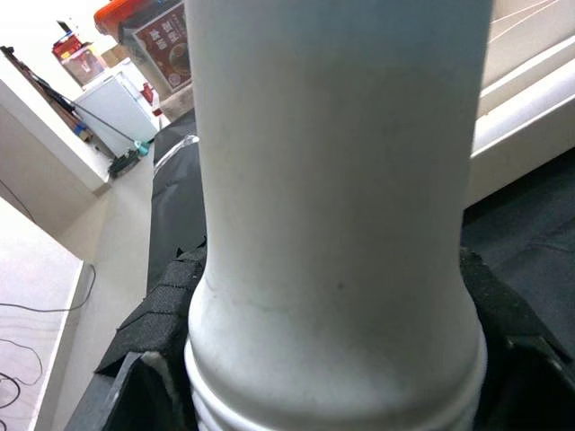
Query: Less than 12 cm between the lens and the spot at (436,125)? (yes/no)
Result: yes
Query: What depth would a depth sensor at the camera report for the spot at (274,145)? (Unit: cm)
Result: 5.5
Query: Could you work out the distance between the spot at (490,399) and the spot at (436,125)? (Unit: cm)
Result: 4.8
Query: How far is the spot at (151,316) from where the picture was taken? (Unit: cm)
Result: 6.5
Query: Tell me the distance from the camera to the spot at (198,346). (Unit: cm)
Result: 6.0
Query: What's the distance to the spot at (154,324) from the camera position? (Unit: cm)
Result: 6.3
